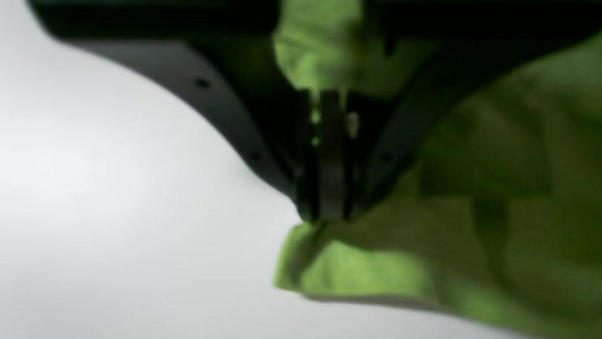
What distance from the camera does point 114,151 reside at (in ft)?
0.42

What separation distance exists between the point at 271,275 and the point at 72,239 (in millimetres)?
69

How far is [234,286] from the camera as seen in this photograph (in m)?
0.11

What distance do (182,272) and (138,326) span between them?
2.0cm

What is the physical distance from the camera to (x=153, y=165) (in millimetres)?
127

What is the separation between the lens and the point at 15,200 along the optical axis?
12.0 cm

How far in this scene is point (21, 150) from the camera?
12.7 cm

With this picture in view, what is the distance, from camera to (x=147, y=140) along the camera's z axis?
0.13 metres

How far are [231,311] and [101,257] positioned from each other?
4.8cm

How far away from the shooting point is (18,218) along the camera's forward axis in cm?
11.8

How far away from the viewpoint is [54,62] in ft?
0.46

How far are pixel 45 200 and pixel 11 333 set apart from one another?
44mm

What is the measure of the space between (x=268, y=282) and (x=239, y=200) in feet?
0.10

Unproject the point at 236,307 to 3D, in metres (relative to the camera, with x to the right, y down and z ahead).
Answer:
(-0.022, 0.047, 0.111)

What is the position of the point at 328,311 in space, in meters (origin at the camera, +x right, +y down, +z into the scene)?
(0.010, 0.050, 0.112)

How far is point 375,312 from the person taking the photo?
0.11 m

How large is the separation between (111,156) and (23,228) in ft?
0.12

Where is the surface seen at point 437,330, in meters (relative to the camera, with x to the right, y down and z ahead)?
(0.048, 0.057, 0.111)
